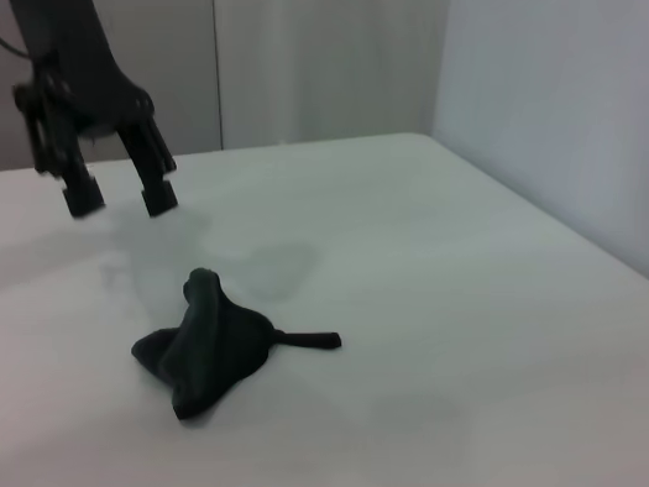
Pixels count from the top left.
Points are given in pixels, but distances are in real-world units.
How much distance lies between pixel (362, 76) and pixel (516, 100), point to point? 59.8 cm.
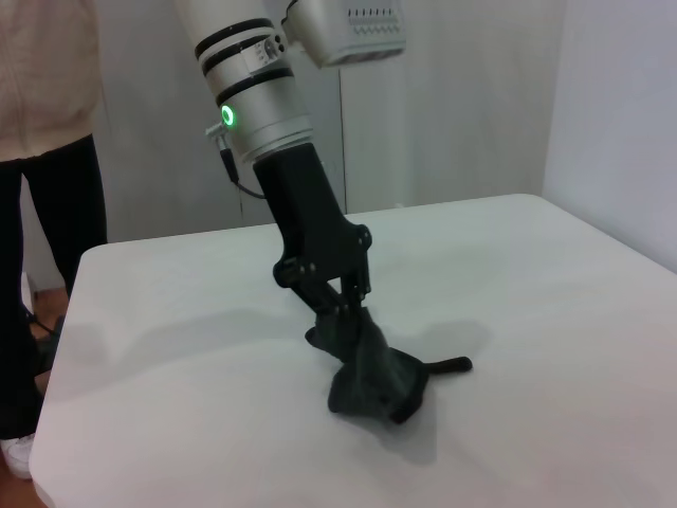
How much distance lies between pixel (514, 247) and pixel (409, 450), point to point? 35.9 cm.
